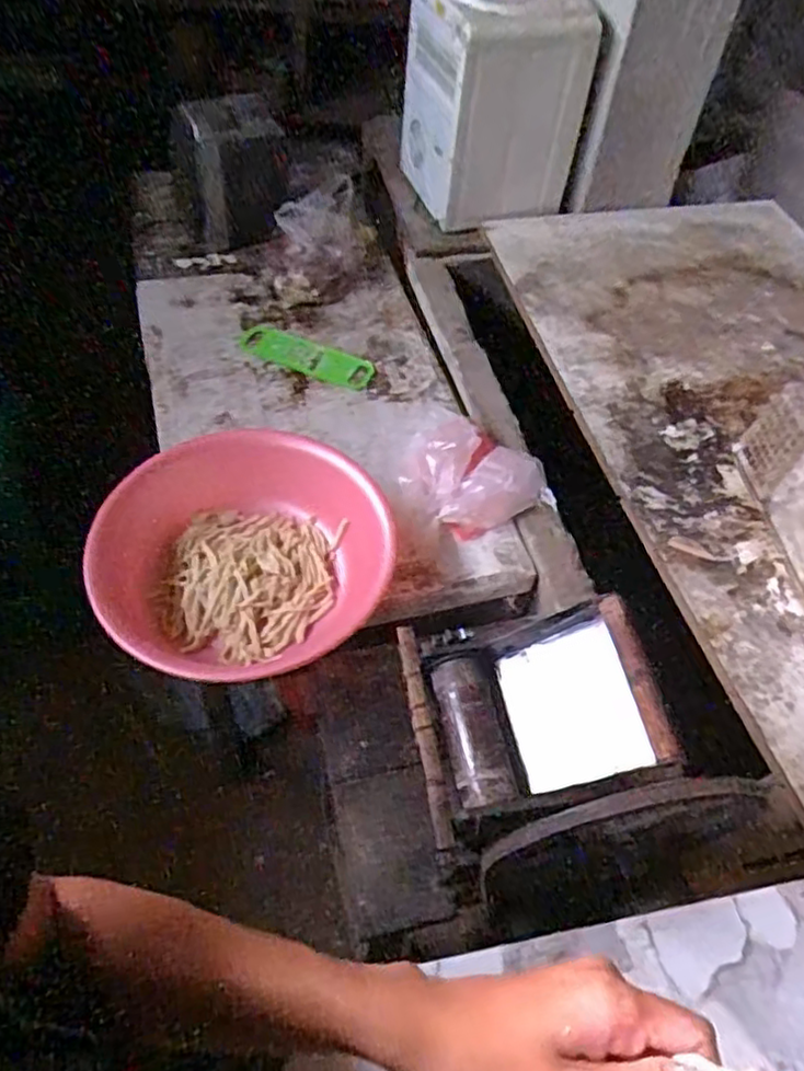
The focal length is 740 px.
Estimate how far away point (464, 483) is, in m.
1.20
